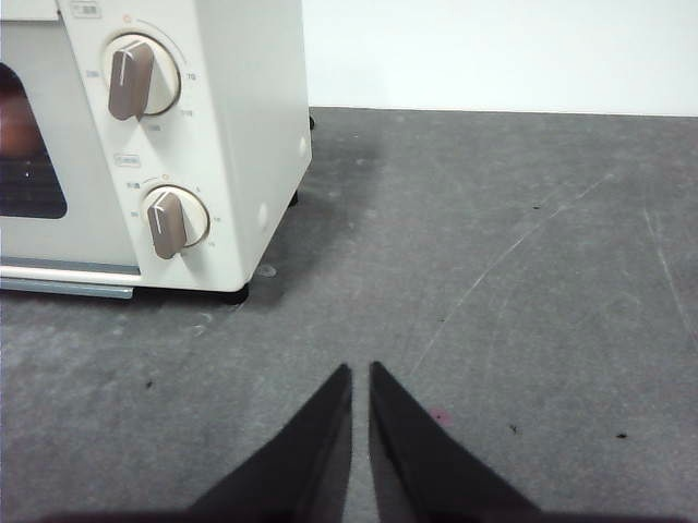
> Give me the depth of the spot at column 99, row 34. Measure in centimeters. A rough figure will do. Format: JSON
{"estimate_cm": 22}
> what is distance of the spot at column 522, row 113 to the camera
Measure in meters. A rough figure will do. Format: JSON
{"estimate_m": 0.67}
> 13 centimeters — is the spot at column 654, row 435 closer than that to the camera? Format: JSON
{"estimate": false}
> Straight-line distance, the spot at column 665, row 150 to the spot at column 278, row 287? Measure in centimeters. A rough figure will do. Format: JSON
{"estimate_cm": 48}
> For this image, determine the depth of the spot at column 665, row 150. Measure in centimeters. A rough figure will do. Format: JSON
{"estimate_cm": 56}
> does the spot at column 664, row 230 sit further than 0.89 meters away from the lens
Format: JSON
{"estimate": false}
